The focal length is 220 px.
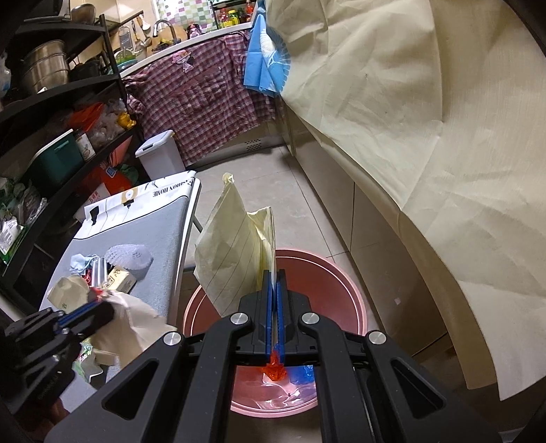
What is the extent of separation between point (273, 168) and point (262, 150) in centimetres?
28.1

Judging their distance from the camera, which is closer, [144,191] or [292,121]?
[144,191]

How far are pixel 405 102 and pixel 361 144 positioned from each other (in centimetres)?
7.1

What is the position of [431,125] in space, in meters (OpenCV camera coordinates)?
(0.094, -0.058, 0.093)

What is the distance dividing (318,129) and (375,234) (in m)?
0.194

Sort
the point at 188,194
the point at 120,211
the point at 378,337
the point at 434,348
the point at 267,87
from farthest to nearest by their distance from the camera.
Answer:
the point at 267,87 > the point at 120,211 > the point at 188,194 > the point at 434,348 > the point at 378,337

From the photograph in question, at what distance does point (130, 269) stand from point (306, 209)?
66.9 centimetres

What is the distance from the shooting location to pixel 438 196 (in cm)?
9.2

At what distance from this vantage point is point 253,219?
5.03 inches

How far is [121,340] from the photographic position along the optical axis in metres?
0.122

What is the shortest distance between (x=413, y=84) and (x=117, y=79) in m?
1.404

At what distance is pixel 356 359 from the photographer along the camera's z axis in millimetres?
61

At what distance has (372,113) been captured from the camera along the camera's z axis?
5.97 inches

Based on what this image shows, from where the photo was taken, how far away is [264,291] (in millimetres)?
97

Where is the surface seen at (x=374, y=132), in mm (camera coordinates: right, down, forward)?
(86, -75, 156)

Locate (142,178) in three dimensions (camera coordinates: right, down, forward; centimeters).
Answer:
(-79.5, -26.7, 111.5)

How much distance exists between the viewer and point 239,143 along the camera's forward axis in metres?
1.287

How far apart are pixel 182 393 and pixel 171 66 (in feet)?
4.340

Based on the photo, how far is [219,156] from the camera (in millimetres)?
1308

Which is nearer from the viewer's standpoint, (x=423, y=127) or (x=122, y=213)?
(x=423, y=127)

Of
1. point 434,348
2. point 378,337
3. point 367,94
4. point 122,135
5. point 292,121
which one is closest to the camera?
point 378,337

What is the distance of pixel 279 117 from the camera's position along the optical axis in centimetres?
103.8

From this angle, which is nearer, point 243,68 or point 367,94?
point 367,94
